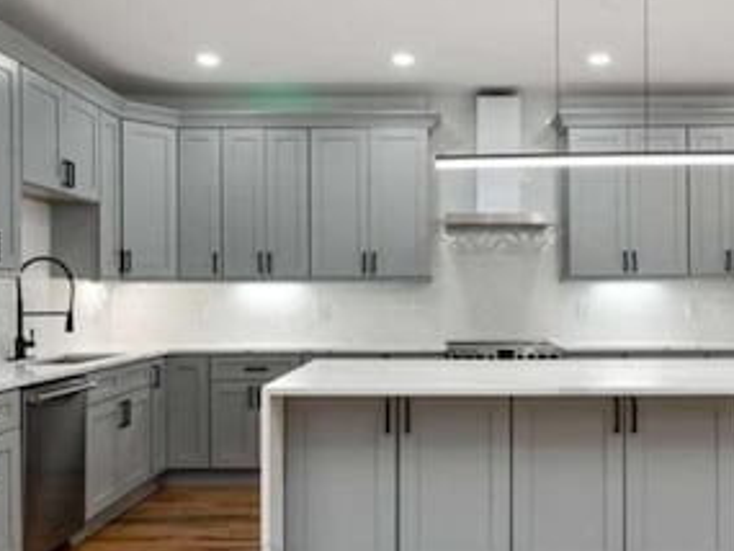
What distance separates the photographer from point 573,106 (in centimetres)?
611

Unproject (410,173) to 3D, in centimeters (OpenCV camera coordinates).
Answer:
(32, -70, 604)

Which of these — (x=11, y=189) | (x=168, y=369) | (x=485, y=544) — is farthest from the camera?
(x=168, y=369)

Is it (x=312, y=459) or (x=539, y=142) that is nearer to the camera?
(x=312, y=459)

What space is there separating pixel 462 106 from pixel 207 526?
344 centimetres

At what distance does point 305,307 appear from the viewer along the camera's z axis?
642cm

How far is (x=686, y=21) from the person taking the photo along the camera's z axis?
4.50 metres

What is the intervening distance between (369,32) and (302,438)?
7.96 ft

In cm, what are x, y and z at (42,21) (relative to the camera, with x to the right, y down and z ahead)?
(-171, -134, 487)

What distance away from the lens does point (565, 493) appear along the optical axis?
336 centimetres

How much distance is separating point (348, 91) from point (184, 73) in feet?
3.67

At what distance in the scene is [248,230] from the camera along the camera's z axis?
6.13 metres

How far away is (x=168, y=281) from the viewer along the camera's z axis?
6.26m

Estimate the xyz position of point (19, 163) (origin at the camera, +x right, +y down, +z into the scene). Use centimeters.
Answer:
(-174, -56, 461)

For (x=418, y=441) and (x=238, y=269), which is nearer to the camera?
(x=418, y=441)

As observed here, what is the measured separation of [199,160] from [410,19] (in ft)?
7.14

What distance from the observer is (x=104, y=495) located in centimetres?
476

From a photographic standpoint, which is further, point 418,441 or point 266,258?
point 266,258

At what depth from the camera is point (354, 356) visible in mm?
5855

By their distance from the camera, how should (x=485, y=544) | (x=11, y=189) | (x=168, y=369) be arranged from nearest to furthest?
1. (x=485, y=544)
2. (x=11, y=189)
3. (x=168, y=369)

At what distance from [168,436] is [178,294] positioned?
1139mm

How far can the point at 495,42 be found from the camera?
497cm

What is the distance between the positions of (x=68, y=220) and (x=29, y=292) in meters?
0.58
